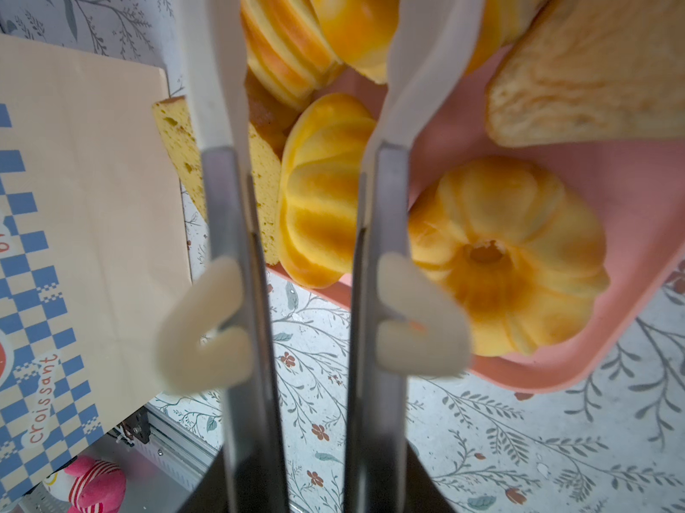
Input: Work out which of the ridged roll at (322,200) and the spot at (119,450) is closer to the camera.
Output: Weighing the ridged roll at (322,200) against the spot at (119,450) for camera distance, the nearer is the ridged roll at (322,200).
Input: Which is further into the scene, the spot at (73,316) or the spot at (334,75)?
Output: Looking at the spot at (73,316) and the spot at (334,75), the one further back is the spot at (73,316).
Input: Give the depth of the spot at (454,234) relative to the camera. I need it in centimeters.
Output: From the lens, the spot at (454,234) is about 12.9 centimetres away.
